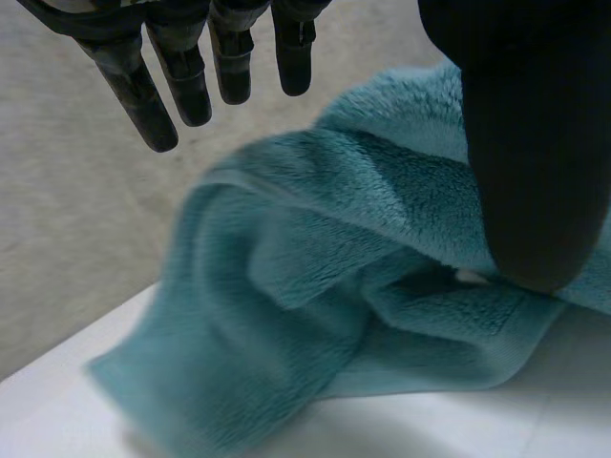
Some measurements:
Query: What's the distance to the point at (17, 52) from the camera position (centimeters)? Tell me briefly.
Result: Close to 48.1 cm.
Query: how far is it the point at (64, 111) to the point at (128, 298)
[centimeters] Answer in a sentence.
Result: It comes to 28.0 cm.
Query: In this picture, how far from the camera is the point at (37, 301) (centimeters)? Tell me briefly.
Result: About 49.8 cm from the camera.
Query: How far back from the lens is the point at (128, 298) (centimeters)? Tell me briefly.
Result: Depth: 56.5 cm.
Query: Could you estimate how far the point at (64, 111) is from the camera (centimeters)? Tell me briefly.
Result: About 51.2 cm.
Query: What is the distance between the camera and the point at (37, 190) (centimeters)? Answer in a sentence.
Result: It's about 49.6 cm away.
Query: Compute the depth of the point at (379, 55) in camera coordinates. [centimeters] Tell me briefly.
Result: About 90.1 cm.
